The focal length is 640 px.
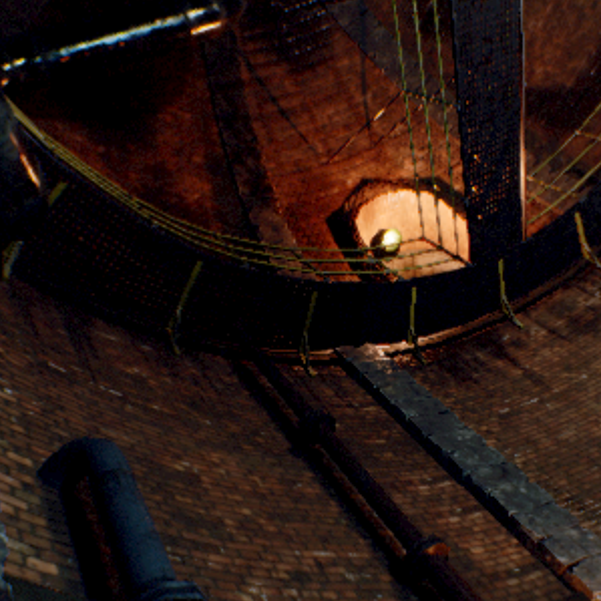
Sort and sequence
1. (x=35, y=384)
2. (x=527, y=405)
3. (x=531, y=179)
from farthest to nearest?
1. (x=531, y=179)
2. (x=527, y=405)
3. (x=35, y=384)

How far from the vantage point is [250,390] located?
24.9 feet

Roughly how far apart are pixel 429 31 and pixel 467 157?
6.41 m

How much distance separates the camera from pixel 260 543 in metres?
4.64

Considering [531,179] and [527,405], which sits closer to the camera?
[527,405]

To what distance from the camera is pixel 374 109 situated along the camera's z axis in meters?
14.0

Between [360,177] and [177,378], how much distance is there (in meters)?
7.55

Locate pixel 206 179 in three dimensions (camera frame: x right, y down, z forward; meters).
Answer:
(-1.55, -2.01, 12.23)

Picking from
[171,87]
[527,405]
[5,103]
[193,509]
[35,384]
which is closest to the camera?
[5,103]

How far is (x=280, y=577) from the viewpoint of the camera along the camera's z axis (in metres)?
4.33

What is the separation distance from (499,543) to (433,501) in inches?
31.8

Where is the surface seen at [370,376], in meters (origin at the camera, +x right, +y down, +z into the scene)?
(0.97, 1.05, 8.49)

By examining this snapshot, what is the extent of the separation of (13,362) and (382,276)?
733cm

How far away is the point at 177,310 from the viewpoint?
792cm

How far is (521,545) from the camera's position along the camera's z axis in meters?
5.84

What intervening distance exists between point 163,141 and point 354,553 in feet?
29.6

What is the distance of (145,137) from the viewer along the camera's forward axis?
12063 mm

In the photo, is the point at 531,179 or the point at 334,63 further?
the point at 334,63

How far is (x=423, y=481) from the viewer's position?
666cm

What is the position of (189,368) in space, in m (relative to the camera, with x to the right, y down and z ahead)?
(-1.19, 0.82, 7.47)

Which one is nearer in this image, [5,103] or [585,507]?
[5,103]

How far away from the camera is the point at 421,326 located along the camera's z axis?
9.76 m

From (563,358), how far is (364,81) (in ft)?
25.4
